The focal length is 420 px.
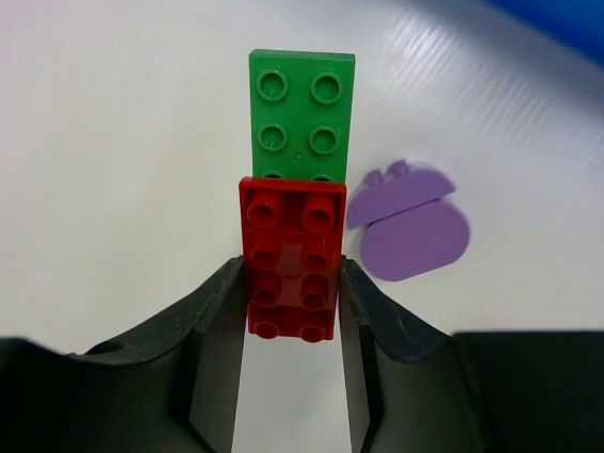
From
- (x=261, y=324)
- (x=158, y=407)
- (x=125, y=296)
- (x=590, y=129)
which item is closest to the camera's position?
(x=158, y=407)

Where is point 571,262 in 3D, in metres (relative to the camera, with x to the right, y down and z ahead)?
(0.166, 0.022, 0.252)

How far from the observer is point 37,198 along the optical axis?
303 mm

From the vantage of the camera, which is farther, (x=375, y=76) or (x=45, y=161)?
(x=45, y=161)

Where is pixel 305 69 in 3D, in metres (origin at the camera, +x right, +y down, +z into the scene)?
(0.001, -0.044, 0.116)

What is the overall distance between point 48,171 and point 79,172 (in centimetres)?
2.4

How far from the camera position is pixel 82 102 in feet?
0.911

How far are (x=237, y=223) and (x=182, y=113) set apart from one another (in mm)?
79

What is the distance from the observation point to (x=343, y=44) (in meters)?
0.241

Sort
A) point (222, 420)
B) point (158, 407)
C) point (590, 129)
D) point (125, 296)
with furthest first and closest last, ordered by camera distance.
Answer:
point (125, 296), point (590, 129), point (222, 420), point (158, 407)

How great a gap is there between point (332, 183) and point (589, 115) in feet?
0.630

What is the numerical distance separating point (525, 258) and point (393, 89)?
0.436 feet

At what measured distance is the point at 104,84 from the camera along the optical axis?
0.272 meters

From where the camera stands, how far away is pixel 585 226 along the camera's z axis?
9.64 inches

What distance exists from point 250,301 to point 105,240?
201 millimetres

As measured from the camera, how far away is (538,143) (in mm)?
237

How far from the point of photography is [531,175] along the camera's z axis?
243 millimetres

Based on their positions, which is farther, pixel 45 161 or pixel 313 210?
pixel 45 161

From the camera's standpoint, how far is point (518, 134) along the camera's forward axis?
0.780 ft

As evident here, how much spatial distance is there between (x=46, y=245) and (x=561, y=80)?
35.9 cm

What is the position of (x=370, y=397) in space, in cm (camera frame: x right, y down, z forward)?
(1.2, 3.0, 7.3)

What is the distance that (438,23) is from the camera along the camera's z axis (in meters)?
0.230
